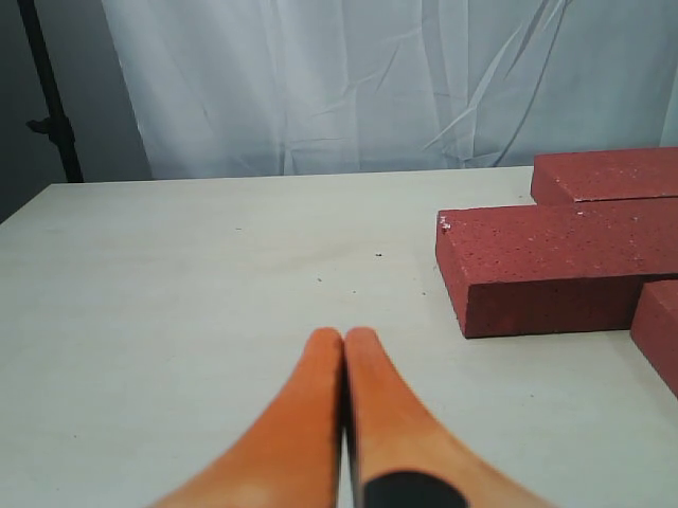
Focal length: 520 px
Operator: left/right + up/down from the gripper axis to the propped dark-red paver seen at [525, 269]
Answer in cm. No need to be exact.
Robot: right 14; down 9
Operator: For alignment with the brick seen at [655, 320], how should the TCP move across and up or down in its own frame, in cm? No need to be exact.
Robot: right 22; down 11
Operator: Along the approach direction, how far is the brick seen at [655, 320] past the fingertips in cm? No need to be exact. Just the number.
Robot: 22
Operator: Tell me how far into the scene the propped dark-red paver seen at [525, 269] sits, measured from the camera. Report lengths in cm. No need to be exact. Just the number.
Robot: 39
